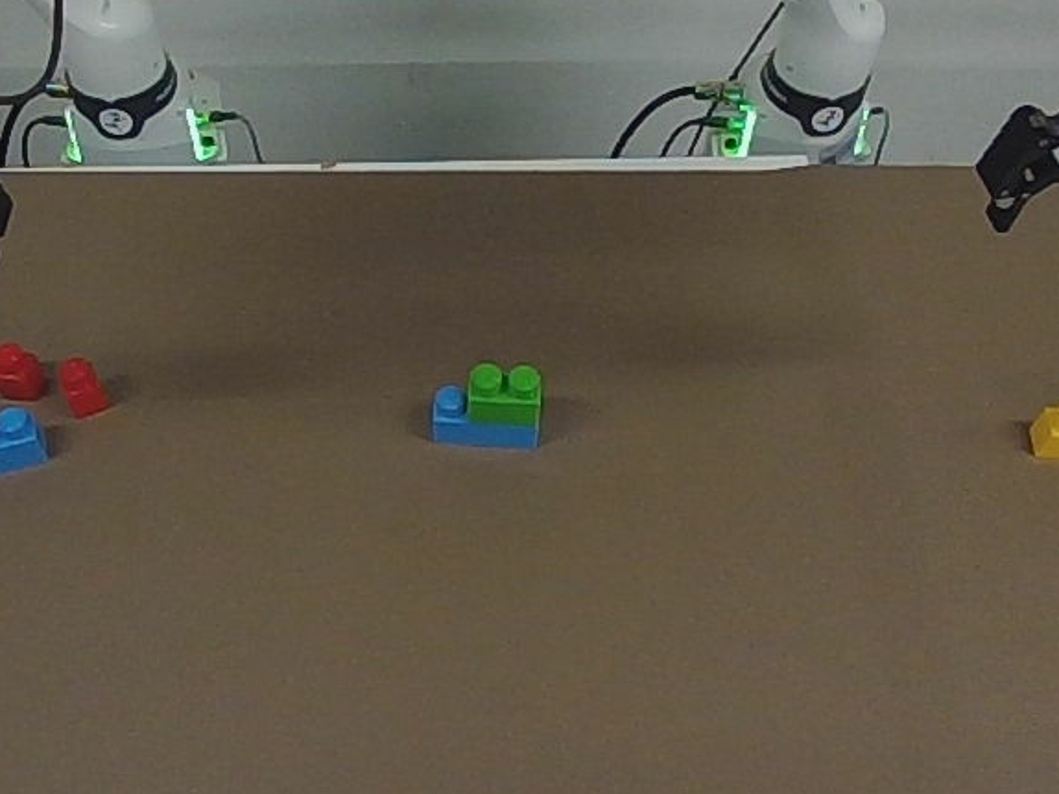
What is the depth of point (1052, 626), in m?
0.94
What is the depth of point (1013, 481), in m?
1.02
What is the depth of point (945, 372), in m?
1.09
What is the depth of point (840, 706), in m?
0.90
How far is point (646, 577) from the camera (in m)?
0.96
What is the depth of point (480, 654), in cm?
92.1
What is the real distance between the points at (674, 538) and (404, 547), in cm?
23.5
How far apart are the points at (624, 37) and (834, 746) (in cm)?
132.3
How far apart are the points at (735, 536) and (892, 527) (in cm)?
13.9
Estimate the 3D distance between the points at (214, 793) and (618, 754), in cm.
31.0
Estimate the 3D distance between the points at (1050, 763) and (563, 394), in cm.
50.1
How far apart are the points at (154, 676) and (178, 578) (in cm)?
8.7
